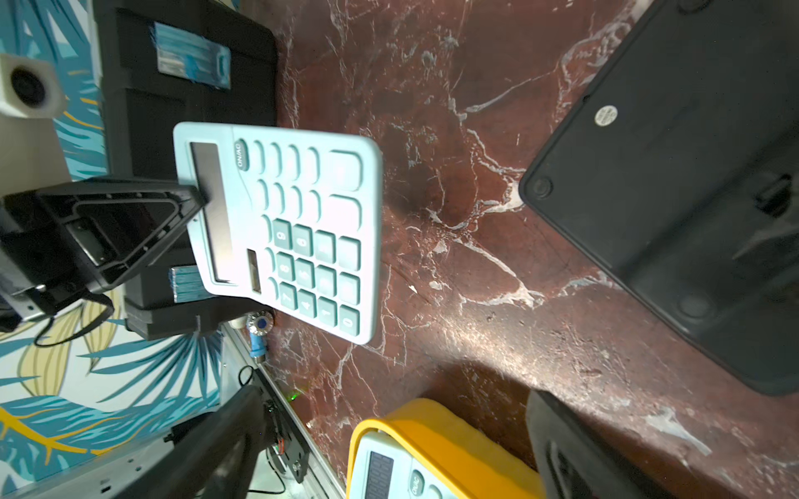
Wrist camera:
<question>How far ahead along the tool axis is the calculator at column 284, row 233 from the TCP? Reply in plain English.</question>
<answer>The calculator at column 284, row 233 lies ahead of the gripper tips, along the gripper axis, by 0.098 m.</answer>
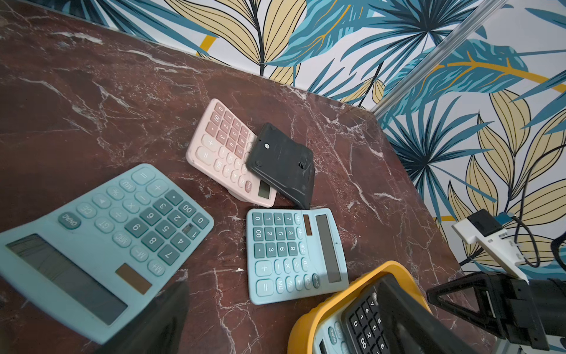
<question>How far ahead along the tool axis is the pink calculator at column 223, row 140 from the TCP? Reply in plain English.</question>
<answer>The pink calculator at column 223, row 140 lies ahead of the gripper tips, along the gripper axis, by 0.215 m.</answer>
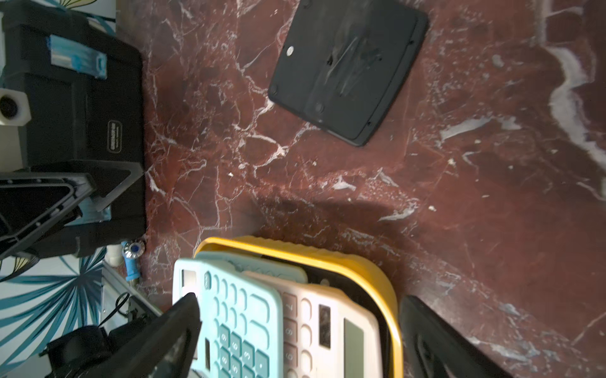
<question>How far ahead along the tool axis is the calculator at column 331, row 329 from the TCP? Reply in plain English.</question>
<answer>The calculator at column 331, row 329 lies ahead of the gripper tips, along the gripper axis, by 0.043 m.</answer>
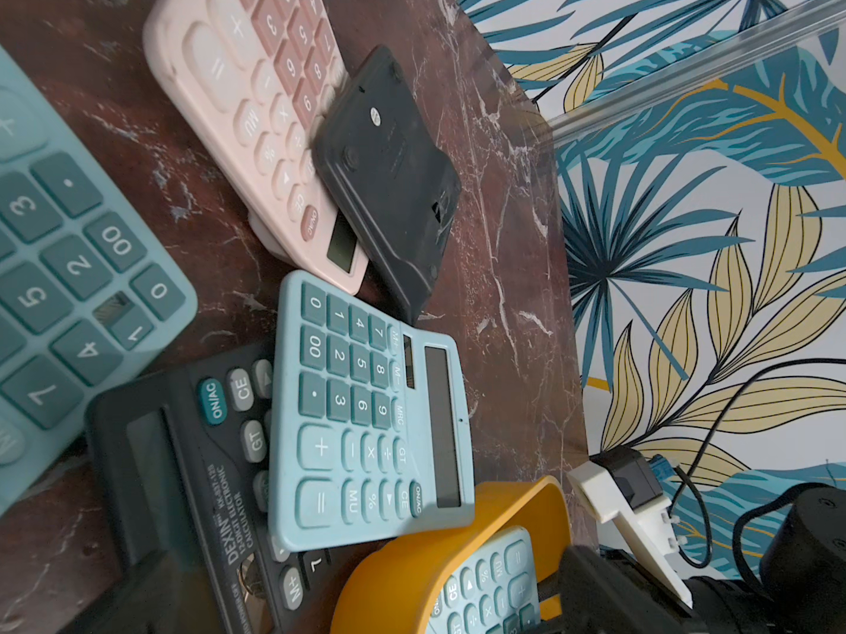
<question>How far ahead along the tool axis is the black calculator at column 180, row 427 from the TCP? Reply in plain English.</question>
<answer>The black calculator at column 180, row 427 lies ahead of the gripper tips, along the gripper axis, by 0.055 m.</answer>
